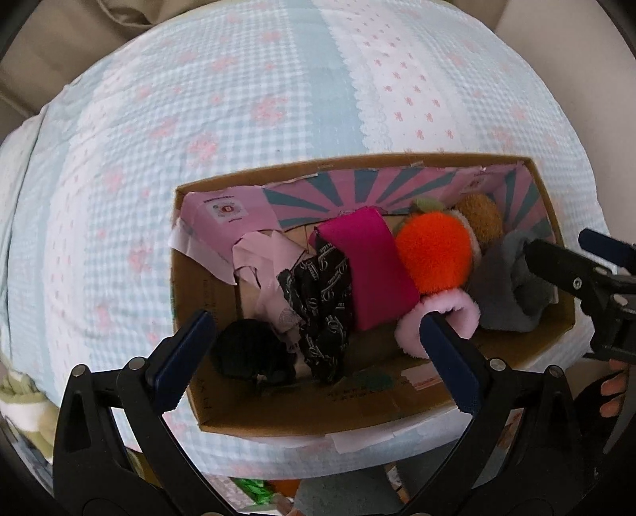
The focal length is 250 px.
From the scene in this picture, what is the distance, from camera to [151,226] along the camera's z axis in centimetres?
25.3

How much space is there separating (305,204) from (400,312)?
0.12 metres

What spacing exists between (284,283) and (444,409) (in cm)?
15.3

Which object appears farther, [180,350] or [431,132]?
[431,132]

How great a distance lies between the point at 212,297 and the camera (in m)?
0.19

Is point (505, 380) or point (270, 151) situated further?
point (270, 151)

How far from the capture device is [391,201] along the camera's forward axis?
0.22 m

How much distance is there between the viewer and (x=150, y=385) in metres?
0.06

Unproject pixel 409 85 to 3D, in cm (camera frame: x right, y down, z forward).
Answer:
(14.1, -24.6, 30.1)

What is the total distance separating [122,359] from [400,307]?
1.107 feet

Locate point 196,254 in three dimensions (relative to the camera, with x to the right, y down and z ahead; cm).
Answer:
(-9.6, 0.9, 17.7)

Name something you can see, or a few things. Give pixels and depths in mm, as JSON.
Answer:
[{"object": "bed", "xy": [199, 139], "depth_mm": 278}]

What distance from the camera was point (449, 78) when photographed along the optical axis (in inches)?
12.17

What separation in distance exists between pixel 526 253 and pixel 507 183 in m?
0.10

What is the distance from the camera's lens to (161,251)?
0.805 ft

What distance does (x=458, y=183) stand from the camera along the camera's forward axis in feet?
0.65

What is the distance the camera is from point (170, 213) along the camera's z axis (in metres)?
0.26

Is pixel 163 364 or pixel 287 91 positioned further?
pixel 287 91
